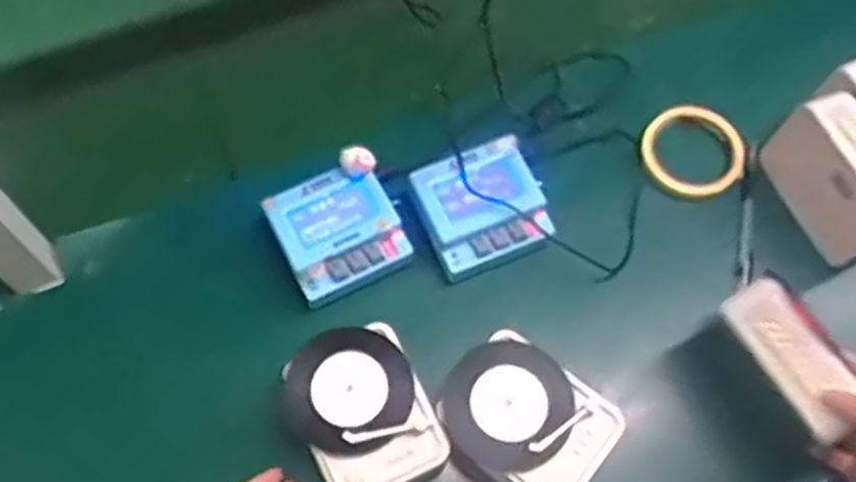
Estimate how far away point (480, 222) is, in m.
0.70
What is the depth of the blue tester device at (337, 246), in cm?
70.0
